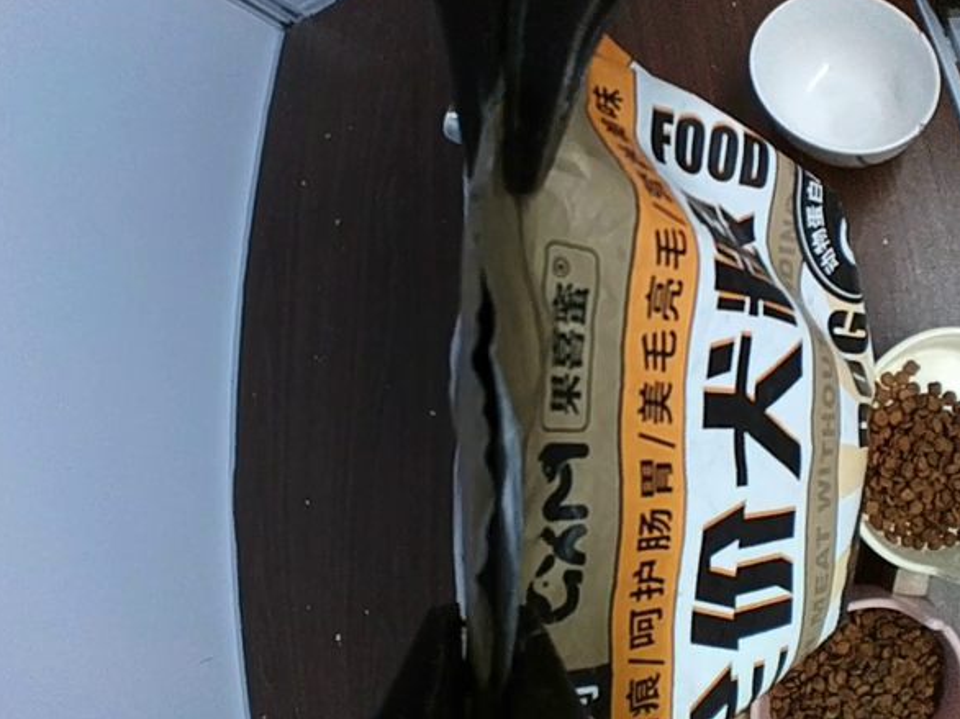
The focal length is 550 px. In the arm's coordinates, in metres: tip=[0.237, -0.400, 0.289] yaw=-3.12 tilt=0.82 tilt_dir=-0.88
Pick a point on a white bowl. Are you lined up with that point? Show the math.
White bowl: at (842, 66)
Spot straight below the gripper: (721, 496)
Offset right in the picture ≈ 0.120 m
Offset up in the picture ≈ 0.264 m
Picture right, in the arm's axes = (cos(yaw), sin(yaw)) = (cos(-3.12), sin(-3.12)) = (-1.000, -0.022)
Picture up, in the arm's axes = (-sin(yaw), cos(yaw)) = (0.022, -1.000)
Move = offset right × picture right + offset up × picture up = 0.120 × (-1.000, -0.022) + 0.264 × (0.022, -1.000) = (-0.114, -0.267) m
Goal = tip + move = (0.237, -0.400) + (-0.114, -0.267) = (0.123, -0.667) m
Length of the move = √((-0.114)² + (-0.267)²) = 0.290 m
Lined up (within 0.02 m)? 0.290 ≥ 0.02, so no
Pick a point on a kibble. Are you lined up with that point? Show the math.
Kibble: at (875, 670)
Spot straight below the gripper: (721, 496)
Offset right in the picture ≈ 0.102 m
Offset up in the picture ≈ -0.098 m
Picture right, in the arm's axes = (cos(yaw), sin(yaw)) = (cos(-3.12), sin(-3.12)) = (-1.000, -0.022)
Picture up, in the arm's axes = (-sin(yaw), cos(yaw)) = (0.022, -1.000)
Move = offset right × picture right + offset up × picture up = 0.102 × (-1.000, -0.022) + (-0.098) × (0.022, -1.000) = (-0.104, 0.096) m
Goal = tip + move = (0.237, -0.400) + (-0.104, 0.096) = (0.133, -0.304) m
Length of the move = √((-0.104)² + 0.096²) = 0.142 m
Lined up (within 0.02 m)? 0.142 ≥ 0.02, so no
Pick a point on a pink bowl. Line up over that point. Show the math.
Pink bowl: at (872, 598)
Spot straight below the gripper: (721, 496)
Offset right in the picture ≈ 0.094 m
Offset up in the picture ≈ -0.053 m
Picture right, in the arm's axes = (cos(yaw), sin(yaw)) = (cos(-3.12), sin(-3.12)) = (-1.000, -0.022)
Picture up, in the arm's axes = (-sin(yaw), cos(yaw)) = (0.022, -1.000)
Move = offset right × picture right + offset up × picture up = 0.094 × (-1.000, -0.022) + (-0.053) × (0.022, -1.000) = (-0.095, 0.051) m
Goal = tip + move = (0.237, -0.400) + (-0.095, 0.051) = (0.142, -0.349) m
Length of the move = √((-0.095)² + 0.051²) = 0.108 m
Lined up before moving (within 0.02 m)? 0.108 ≥ 0.02, so no
